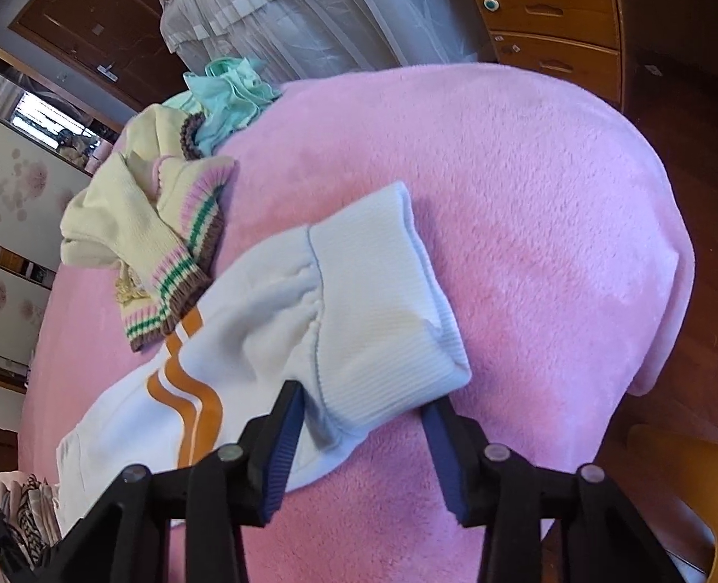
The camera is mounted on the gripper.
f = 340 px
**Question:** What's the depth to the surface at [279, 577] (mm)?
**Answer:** Approximately 116 millimetres.

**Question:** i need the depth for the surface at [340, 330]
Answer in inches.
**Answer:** Roughly 5 inches from the viewpoint.

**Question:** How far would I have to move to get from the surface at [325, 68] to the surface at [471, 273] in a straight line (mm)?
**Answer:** Around 1113 millimetres, point to point.

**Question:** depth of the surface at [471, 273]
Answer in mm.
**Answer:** It's roughly 111 millimetres from the lens.

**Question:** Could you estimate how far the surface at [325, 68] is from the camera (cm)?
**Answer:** About 93 centimetres from the camera.

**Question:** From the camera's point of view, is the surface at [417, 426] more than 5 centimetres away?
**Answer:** yes

